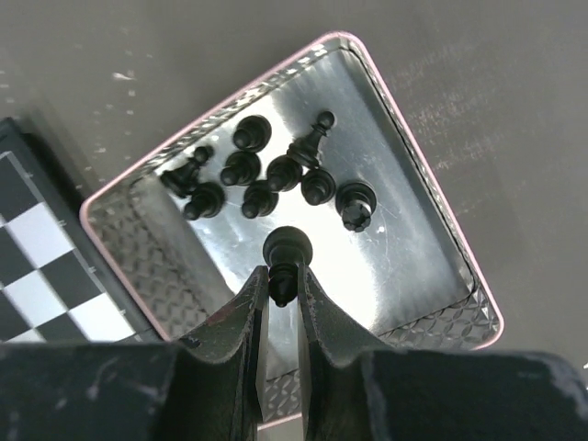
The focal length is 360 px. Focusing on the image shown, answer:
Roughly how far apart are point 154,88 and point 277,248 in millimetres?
134

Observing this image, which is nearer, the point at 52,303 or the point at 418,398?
the point at 418,398

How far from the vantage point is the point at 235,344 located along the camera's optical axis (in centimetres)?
7.2

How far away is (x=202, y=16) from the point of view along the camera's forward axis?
20.2 centimetres

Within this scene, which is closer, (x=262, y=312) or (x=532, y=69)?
(x=262, y=312)

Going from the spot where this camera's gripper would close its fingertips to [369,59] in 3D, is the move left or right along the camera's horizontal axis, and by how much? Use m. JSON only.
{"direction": "right", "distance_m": 0.036}

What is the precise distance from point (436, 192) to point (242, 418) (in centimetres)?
14.5

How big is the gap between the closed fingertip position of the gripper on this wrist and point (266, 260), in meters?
0.017

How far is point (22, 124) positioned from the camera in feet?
0.778

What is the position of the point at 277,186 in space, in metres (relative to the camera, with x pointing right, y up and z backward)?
(-0.008, 0.020, -0.190)

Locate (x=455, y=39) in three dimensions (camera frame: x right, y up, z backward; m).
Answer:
(0.085, 0.098, -0.188)

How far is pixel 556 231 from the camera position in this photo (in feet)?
0.689

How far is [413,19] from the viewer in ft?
0.618

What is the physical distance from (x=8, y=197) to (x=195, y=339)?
0.230 metres

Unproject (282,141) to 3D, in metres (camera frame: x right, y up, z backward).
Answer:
(-0.007, 0.048, -0.214)

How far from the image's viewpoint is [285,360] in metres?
0.260

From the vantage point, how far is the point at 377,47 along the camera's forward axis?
19.5 centimetres

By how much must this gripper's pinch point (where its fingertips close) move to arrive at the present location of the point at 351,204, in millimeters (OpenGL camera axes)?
(33, 30, -34)

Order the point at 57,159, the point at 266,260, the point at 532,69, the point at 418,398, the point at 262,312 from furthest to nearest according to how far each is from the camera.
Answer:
the point at 57,159 → the point at 532,69 → the point at 266,260 → the point at 262,312 → the point at 418,398

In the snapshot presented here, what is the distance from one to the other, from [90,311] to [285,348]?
139 mm

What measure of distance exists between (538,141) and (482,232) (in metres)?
0.059

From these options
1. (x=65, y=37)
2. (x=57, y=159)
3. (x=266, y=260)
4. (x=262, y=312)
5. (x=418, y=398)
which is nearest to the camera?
(x=418, y=398)

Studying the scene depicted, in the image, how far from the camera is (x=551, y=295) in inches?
8.71

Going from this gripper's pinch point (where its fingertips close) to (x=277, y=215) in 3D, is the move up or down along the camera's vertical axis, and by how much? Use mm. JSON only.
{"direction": "up", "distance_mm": 25}

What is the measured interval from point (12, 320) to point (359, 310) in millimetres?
251

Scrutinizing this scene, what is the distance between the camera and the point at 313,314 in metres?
0.094

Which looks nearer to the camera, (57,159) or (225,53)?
(225,53)
